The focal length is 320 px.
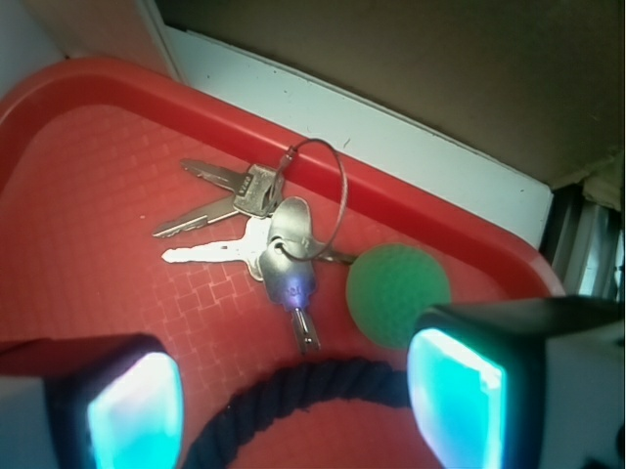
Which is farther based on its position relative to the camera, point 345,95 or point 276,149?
point 345,95

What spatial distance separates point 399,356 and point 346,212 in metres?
0.069

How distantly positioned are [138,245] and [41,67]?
11.2 centimetres

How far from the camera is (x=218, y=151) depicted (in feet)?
0.509

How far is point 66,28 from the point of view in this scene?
0.450 ft

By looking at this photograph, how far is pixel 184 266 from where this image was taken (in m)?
0.147

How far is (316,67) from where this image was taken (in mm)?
161

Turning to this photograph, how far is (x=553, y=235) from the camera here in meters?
0.165

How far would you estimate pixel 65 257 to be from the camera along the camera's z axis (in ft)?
0.474

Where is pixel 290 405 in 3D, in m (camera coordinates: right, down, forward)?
(-0.003, 0.069, 0.131)

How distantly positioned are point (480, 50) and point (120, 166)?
0.541ft

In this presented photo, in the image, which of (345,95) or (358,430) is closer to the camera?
(358,430)

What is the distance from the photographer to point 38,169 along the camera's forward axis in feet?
0.492

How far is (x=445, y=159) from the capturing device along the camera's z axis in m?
0.167

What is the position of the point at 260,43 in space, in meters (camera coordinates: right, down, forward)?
(-0.019, -0.100, 0.160)

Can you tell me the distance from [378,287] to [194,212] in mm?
88

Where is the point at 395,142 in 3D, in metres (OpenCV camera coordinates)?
(0.051, -0.051, 0.167)

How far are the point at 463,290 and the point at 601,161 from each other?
0.090 m

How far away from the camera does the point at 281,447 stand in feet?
0.448

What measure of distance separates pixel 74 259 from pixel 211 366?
3.18 inches
